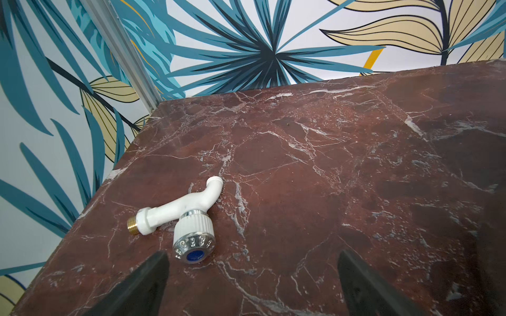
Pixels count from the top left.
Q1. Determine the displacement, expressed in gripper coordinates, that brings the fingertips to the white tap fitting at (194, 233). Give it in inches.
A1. 2.1 in left / 1.6 in down / 2.0 in forward

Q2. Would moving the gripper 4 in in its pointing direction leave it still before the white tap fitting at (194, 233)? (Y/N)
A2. N

